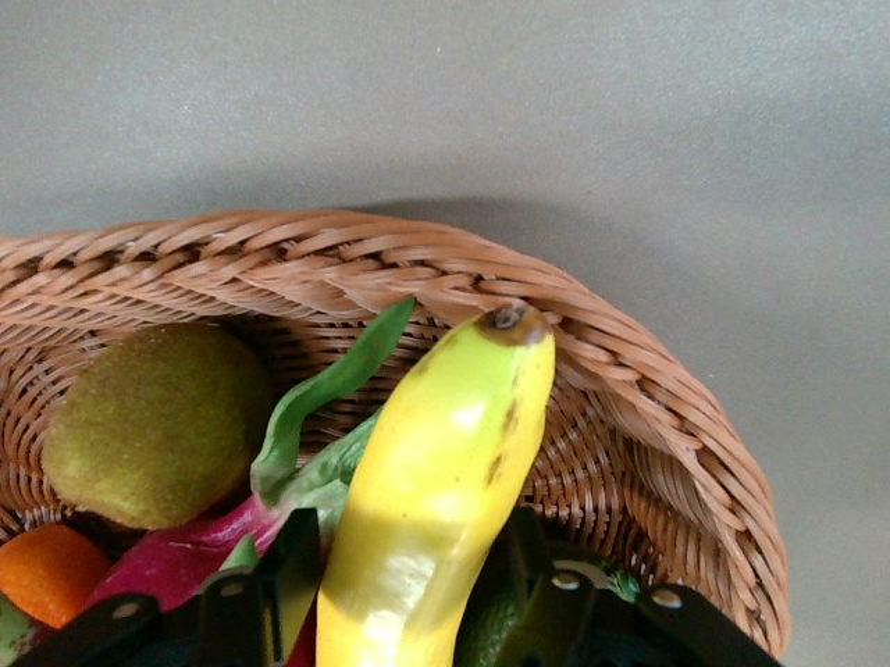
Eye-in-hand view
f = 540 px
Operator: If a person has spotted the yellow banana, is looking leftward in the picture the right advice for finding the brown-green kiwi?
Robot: yes
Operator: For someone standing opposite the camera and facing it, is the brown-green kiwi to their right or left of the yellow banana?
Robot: right
